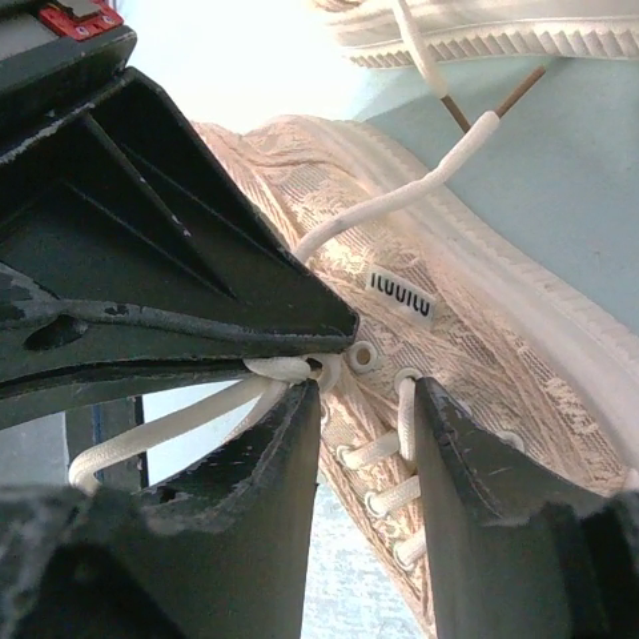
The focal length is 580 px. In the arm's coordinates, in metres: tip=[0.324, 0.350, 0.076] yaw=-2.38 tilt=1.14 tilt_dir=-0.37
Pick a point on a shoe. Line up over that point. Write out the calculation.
Shoe: at (618, 29)
Spot straight below the gripper: (364, 389)
Error right in the image ≈ 0.053 m
Error up in the image ≈ 0.096 m
Image right, in the arm's axes = (cos(yaw), sin(yaw)) = (cos(-2.38), sin(-2.38)) = (-0.724, -0.690)
Image up, in the arm's axes = (-sin(yaw), cos(yaw)) = (0.690, -0.724)
Move = error right · image right + error up · image up = 0.053 · (-0.724, -0.690) + 0.096 · (0.690, -0.724) = (0.028, -0.106) m
Goal = tip + move = (0.324, 0.350) + (0.028, -0.106) = (0.352, 0.244) m
Length of the move = √(0.028² + (-0.106)²) = 0.110 m
Lined up before the move (within 0.02 m)? 0.110 ≥ 0.02, so no
